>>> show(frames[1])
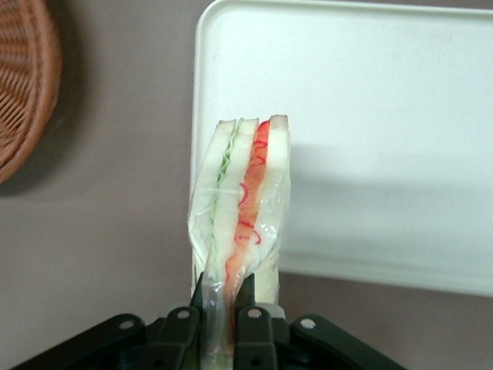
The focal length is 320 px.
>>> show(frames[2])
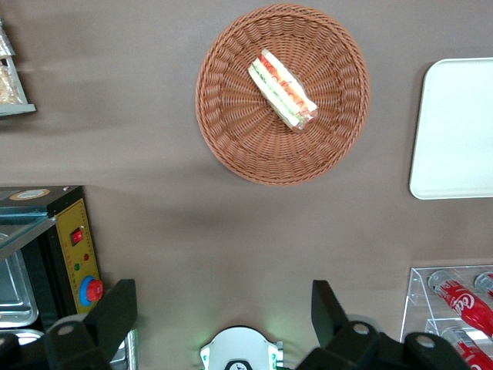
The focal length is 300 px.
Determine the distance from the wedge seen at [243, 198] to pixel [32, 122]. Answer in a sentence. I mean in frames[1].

The wedge seen at [243, 198] and pixel [32, 122] sit about 24.1 centimetres from each other.

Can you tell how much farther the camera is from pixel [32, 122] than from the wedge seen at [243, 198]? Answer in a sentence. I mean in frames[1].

Compared with the wedge seen at [243, 198], pixel [32, 122] is farther from the lens by 13.2 centimetres.

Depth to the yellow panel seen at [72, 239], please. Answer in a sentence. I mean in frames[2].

The z-distance from the camera to the yellow panel seen at [72, 239] is 55.2 centimetres.

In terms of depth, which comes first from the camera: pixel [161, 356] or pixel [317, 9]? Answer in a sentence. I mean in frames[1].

In the comparison between pixel [161, 356] and pixel [317, 9], the closer to the camera is pixel [161, 356].

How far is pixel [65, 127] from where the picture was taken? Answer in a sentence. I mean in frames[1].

The picture puts pixel [65, 127] at a depth of 34.7 centimetres.

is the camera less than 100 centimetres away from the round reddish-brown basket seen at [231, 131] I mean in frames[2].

Yes.

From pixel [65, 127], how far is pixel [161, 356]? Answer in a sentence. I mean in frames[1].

The distance of pixel [65, 127] from pixel [161, 356] is about 33.0 centimetres.

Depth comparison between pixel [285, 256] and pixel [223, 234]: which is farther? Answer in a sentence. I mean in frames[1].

Comparing how far pixel [285, 256] and pixel [223, 234] are from the camera, the farther is pixel [285, 256].

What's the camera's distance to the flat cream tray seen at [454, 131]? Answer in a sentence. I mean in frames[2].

The flat cream tray seen at [454, 131] lies at roughly 57.4 centimetres from the camera.

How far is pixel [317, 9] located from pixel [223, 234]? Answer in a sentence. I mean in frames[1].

The actual distance between pixel [317, 9] and pixel [223, 234] is close to 24.8 centimetres.

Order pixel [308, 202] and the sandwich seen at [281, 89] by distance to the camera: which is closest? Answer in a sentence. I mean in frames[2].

In the comparison between pixel [308, 202] and the sandwich seen at [281, 89], the closer to the camera is the sandwich seen at [281, 89].

